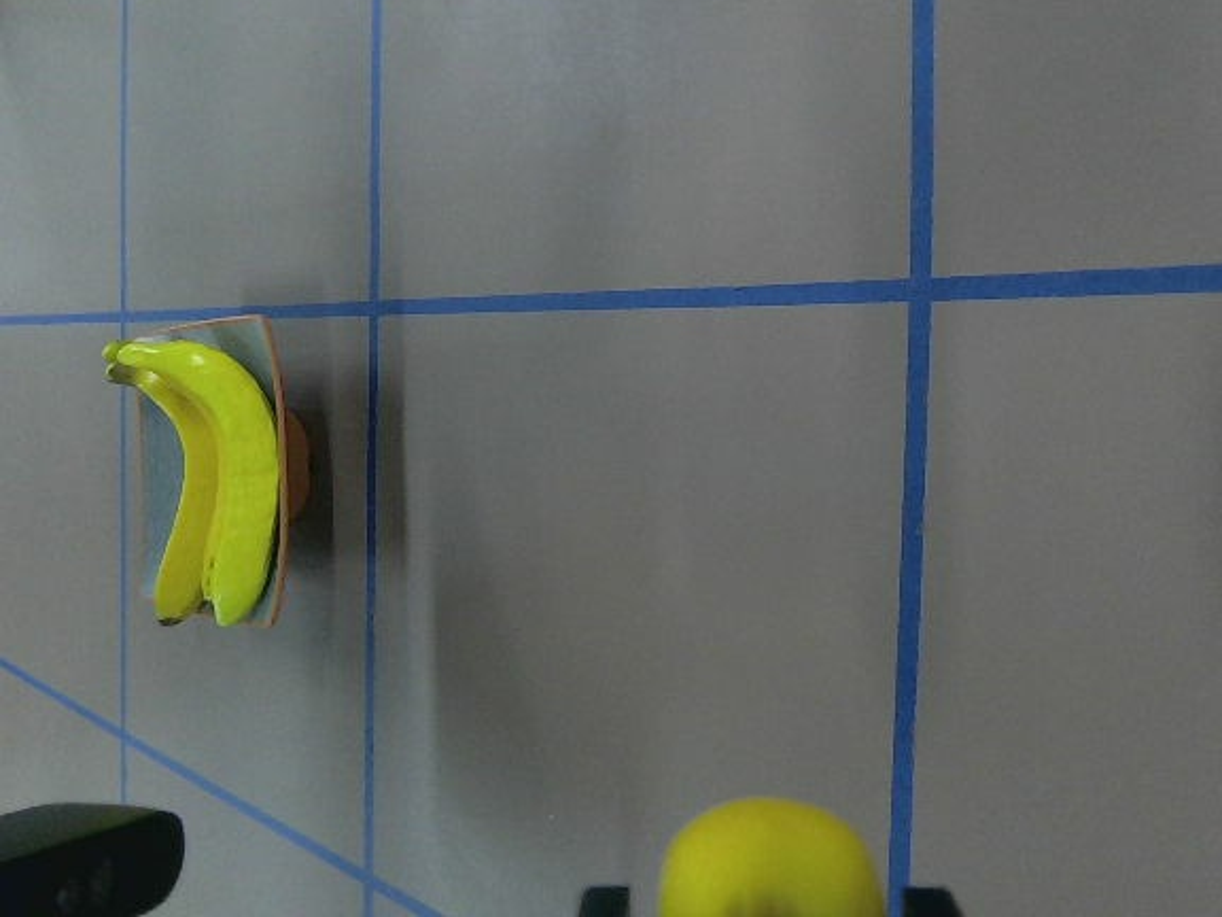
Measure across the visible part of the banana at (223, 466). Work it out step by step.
True size: about 17.1 cm
Opposite edges: (172, 340), (267, 576)
Apparent size = sqrt((267 - 172)^2 + (576 - 340)^2) = 254 px
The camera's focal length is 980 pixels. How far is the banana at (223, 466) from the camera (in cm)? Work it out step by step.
Distance from the camera = focal length * true size / apparent size = 980 * 17.1 / 254 = 66.0 cm
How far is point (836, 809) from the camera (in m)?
0.450
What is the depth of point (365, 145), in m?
0.669
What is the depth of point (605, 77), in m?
0.530
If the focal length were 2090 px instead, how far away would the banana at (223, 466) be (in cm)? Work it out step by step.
Distance from the camera = focal length * true size / apparent size = 2090 * 17.1 / 254 = 140.7 cm
